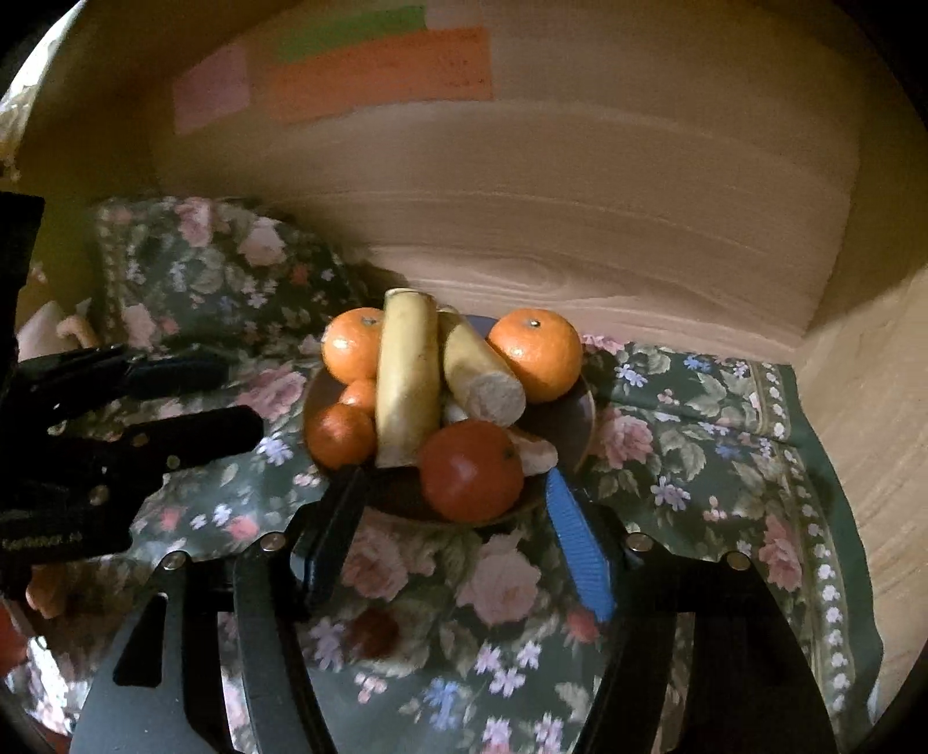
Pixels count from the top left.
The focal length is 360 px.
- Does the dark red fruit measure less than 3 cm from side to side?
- No.
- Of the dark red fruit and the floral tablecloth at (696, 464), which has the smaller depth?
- The dark red fruit is nearer the lens.
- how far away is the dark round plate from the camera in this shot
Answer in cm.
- Somewhere near 22.2 cm.
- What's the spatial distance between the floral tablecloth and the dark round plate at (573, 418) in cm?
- Around 9.6 cm, point to point.
